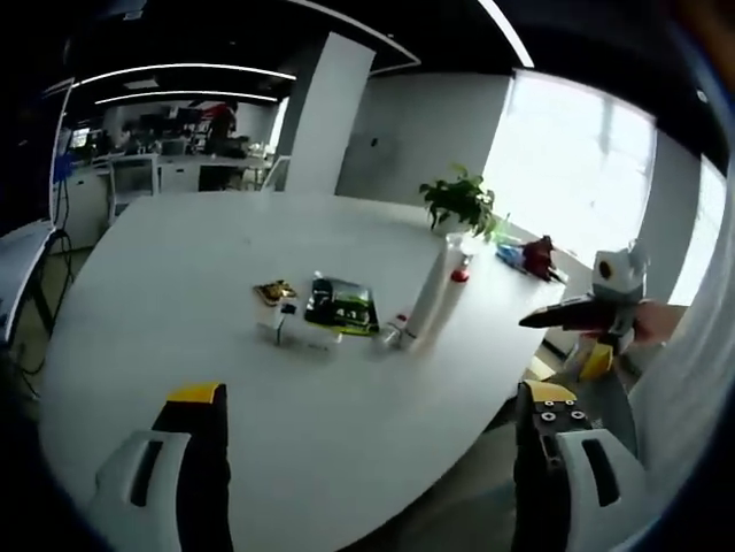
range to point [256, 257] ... 19.2 in
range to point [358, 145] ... 139.2 in
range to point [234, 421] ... 7.3 in
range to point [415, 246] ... 33.1 in
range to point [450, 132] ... 96.7 in
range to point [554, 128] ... 63.3 in
